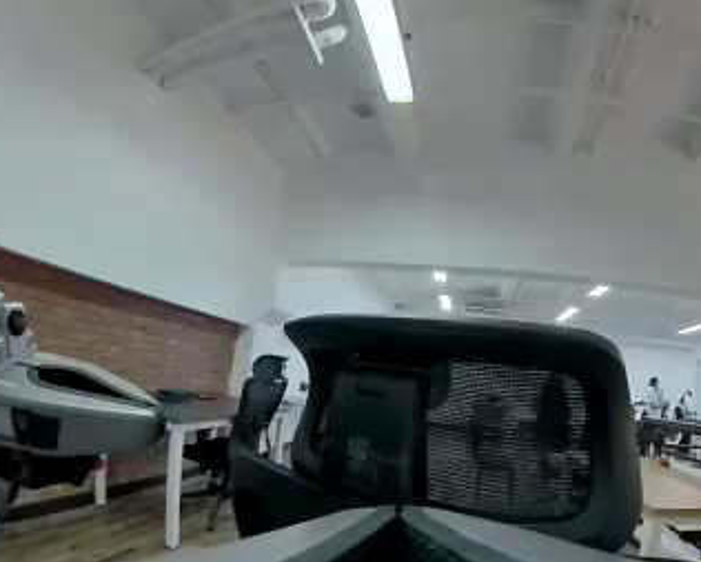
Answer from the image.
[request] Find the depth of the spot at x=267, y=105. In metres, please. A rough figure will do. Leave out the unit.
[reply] 3.15
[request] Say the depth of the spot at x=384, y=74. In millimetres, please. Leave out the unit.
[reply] 2078
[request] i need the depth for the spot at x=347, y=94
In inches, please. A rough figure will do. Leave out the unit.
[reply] 113
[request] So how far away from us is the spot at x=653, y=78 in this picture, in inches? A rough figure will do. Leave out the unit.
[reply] 79
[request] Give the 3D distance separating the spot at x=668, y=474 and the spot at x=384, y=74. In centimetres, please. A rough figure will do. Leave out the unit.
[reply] 292
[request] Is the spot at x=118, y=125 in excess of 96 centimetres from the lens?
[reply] yes
